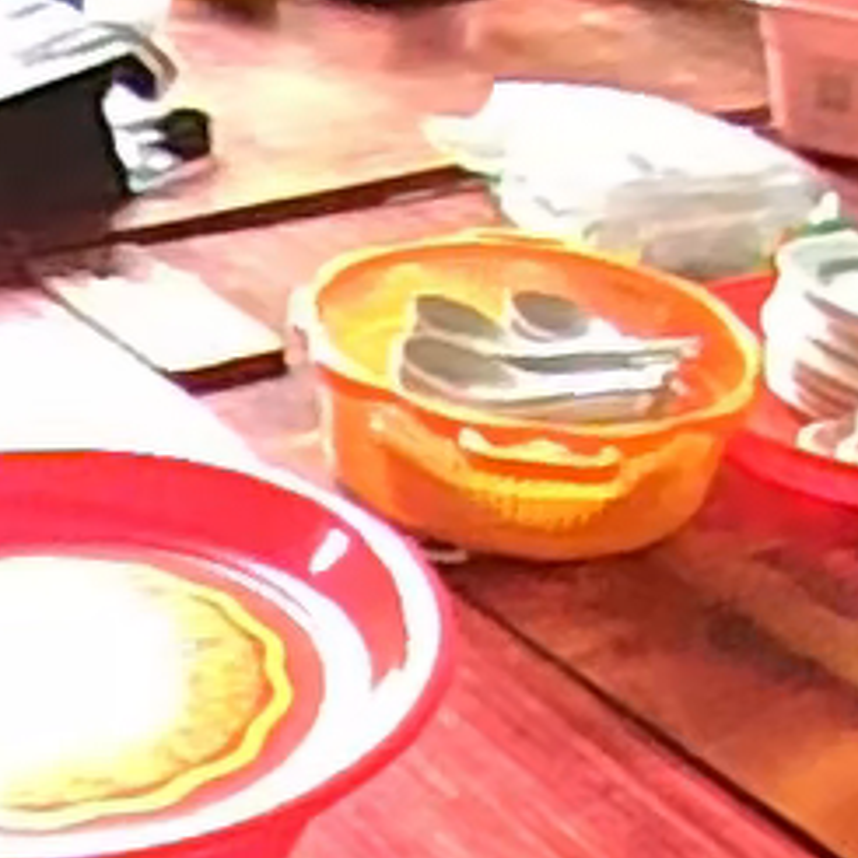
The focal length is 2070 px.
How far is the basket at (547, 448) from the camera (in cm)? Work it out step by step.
Edges: (303, 362), (758, 362)
Physical size ≈ 21.8 cm
Size in pixels = 758 - 303 = 455 px
Depth = focal length · physical size / size in pixels = 2070 · 21.8 / 455 = 99.2 cm
